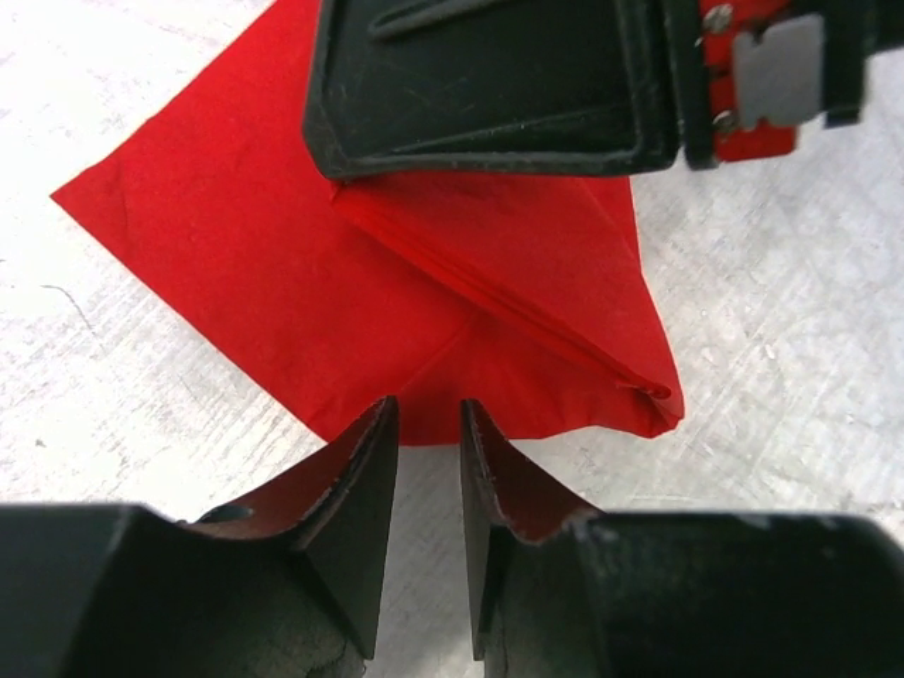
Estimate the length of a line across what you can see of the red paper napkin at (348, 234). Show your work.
True span ≈ 18.0 cm
Edge pixels: (149, 120), (676, 424)
Span in the image = √((676 - 149)² + (424 - 120)²) = 608 px
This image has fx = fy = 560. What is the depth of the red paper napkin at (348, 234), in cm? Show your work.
Depth = focal length × true span / span in the image = 560 × 18.0 / 608 = 16.6 cm
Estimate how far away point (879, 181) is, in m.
0.196
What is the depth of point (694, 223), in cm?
18.3
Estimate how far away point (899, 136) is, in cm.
20.1
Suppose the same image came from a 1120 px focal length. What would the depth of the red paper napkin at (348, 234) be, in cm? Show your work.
Depth = focal length × true span / span in the image = 1120 × 18.0 / 608 = 33.2 cm
